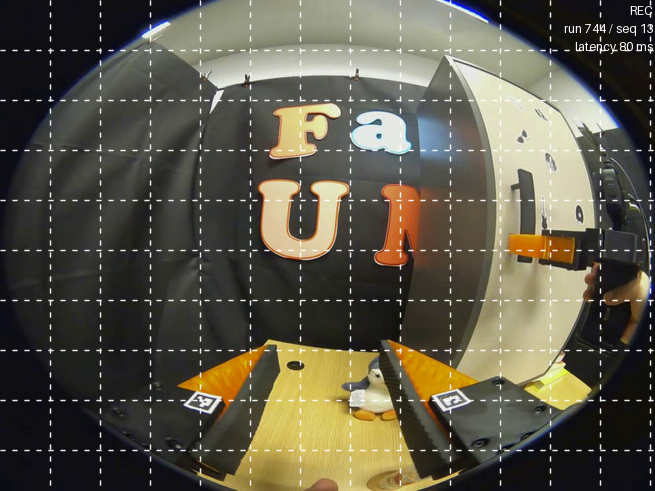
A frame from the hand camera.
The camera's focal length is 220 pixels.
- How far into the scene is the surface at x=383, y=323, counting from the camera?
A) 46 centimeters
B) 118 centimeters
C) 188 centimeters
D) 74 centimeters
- D)
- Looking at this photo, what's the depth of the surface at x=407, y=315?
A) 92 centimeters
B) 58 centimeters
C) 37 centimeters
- B)
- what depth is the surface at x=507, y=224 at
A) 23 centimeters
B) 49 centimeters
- A)
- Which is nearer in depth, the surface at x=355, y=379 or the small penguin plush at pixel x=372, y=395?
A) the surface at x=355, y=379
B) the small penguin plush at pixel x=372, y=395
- B)
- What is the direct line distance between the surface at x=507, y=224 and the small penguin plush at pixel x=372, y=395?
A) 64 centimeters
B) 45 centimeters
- B)
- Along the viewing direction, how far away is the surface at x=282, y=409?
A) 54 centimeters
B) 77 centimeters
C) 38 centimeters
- C)
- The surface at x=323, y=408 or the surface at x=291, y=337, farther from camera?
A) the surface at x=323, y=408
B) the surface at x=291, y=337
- B)
